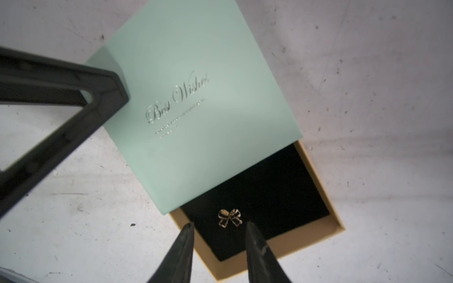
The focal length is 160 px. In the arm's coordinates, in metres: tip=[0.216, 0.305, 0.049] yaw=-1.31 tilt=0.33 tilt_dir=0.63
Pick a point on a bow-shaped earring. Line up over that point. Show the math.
Bow-shaped earring: at (225, 215)
Going straight down, the gripper lands at: (227, 202)
Error right in the picture ≈ -0.002 m
Error up in the picture ≈ -0.011 m
Picture right, in the arm's axes = (cos(yaw), sin(yaw)) = (cos(-1.31), sin(-1.31)) = (0.258, -0.966)
Picture up, in the arm's axes = (-sin(yaw), cos(yaw)) = (0.966, 0.258)
Move = error right × picture right + error up × picture up = -0.002 × (0.258, -0.966) + (-0.011) × (0.966, 0.258) = (-0.011, -0.001) m
Goal = tip + move = (0.216, 0.305) + (-0.011, -0.001) = (0.205, 0.304) m
Distance to move = √((-0.011)² + (-0.001)²) = 0.011 m
Lined up to begin with (within 0.02 m)? 0.011 < 0.02, so yes
